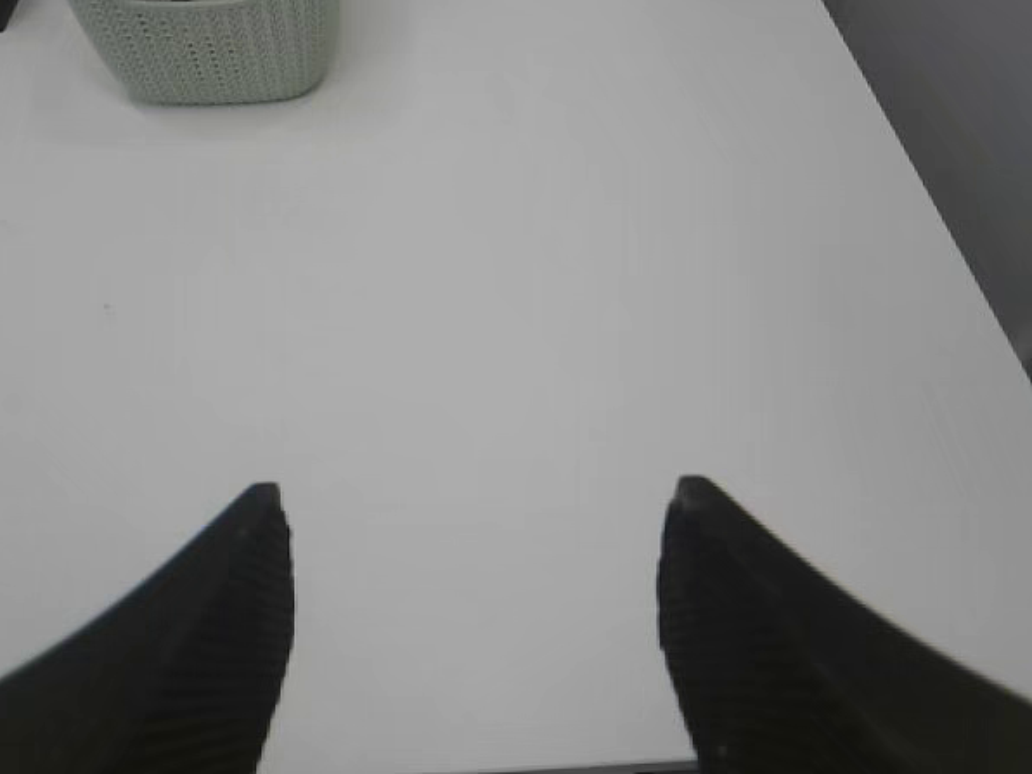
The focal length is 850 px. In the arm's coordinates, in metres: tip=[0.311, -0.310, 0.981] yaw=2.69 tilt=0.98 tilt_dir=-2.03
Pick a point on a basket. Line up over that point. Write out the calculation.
Basket: pixel (208, 21)
Where the gripper would land: (451, 719)
Error right in the image ≈ -0.131 m
Error up in the image ≈ 0.338 m
Image right, in the arm's axes = (cos(yaw), sin(yaw)) = (cos(2.69), sin(2.69)) = (-0.900, 0.436)
Image up, in the arm's axes = (-sin(yaw), cos(yaw)) = (-0.436, -0.900)
Move = error right × image right + error up × image up = -0.131 × (-0.900, 0.436) + 0.338 × (-0.436, -0.900) = (-0.029, -0.361) m
Goal = tip + move = (0.311, -0.310) + (-0.029, -0.361) = (0.282, -0.671) m
Length of the move = √((-0.029)² + (-0.361)²) = 0.362 m
Lined up before the move (within 0.02 m)? 0.362 ≥ 0.02, so no
